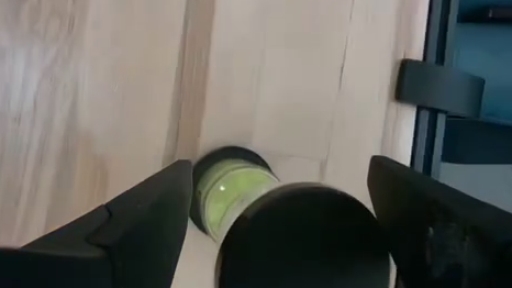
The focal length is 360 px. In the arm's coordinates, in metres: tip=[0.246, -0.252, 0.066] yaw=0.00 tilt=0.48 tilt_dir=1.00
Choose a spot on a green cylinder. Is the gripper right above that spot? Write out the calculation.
Green cylinder: pixel (226, 190)
Where the gripper would land: (284, 171)
Offset right in the picture ≈ -0.009 m
Offset up in the picture ≈ -0.013 m
Picture right, in the arm's axes = (cos(yaw), sin(yaw)) = (cos(0.00), sin(0.00)) = (1.000, 0.000)
Picture up, in the arm's axes = (-sin(yaw), cos(yaw)) = (0.000, 1.000)
Move = offset right * picture right + offset up * picture up = -0.009 * (1.000, 0.000) + (-0.013) * (0.000, 1.000) = (-0.009, -0.013) m
Goal = tip + move = (0.246, -0.252) + (-0.009, -0.013) = (0.237, -0.265) m
Distance to move = sqrt((-0.009)^2 + (-0.013)^2) = 0.016 m
Lined up (within 0.02 m)? 0.016 < 0.02, so yes
